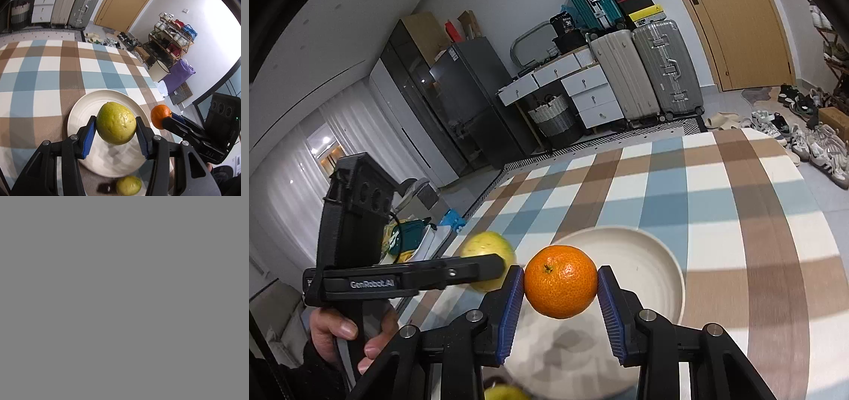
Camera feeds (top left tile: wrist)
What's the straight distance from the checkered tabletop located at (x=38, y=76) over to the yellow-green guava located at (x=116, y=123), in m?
Straight line: 0.282 meters.
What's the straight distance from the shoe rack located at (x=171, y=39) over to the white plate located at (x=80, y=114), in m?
Straight line: 1.833 meters.
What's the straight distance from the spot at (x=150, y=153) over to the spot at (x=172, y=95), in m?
Straight line: 1.872 meters.
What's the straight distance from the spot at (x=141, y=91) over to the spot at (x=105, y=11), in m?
Straight line: 2.506 meters.
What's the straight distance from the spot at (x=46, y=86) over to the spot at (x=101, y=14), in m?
Straight line: 2.563 meters.
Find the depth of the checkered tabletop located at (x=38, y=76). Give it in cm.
Its depth is about 21.7 centimeters.
